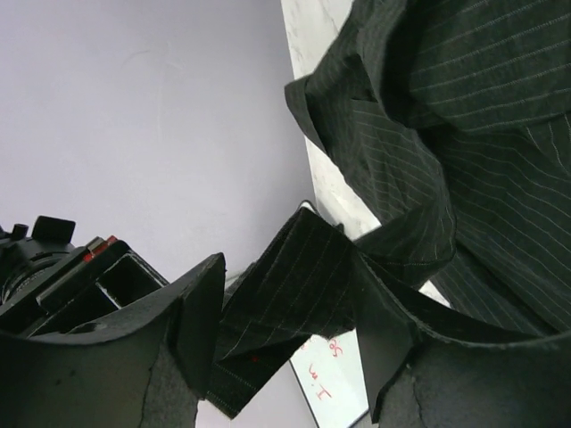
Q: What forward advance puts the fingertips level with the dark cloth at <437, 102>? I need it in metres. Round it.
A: 0.13 metres along the approach axis.
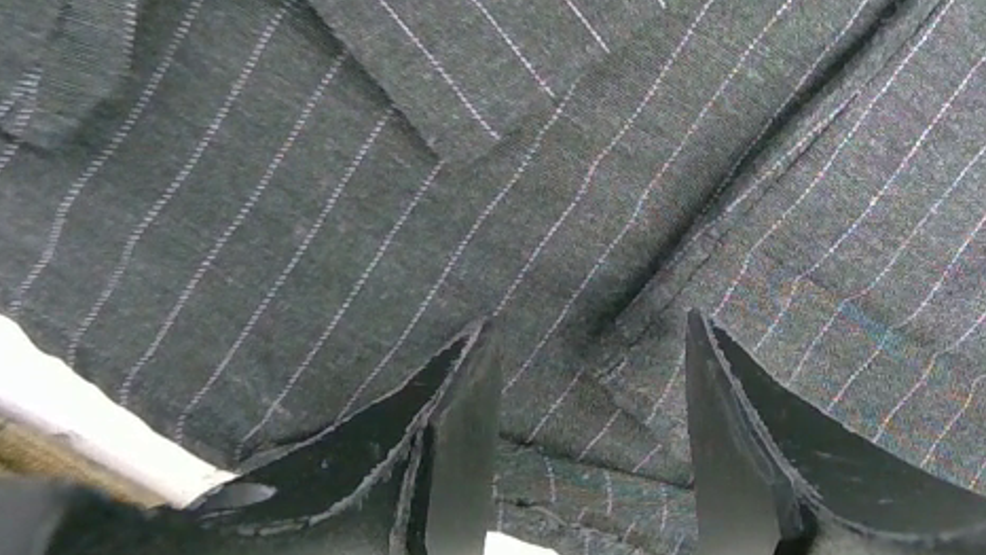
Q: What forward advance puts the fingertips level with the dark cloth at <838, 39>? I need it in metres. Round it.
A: 0.03 metres along the approach axis.
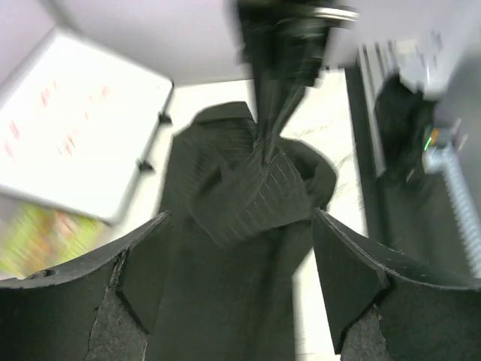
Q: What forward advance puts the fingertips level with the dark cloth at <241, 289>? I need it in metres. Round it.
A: 0.09 metres along the approach axis.
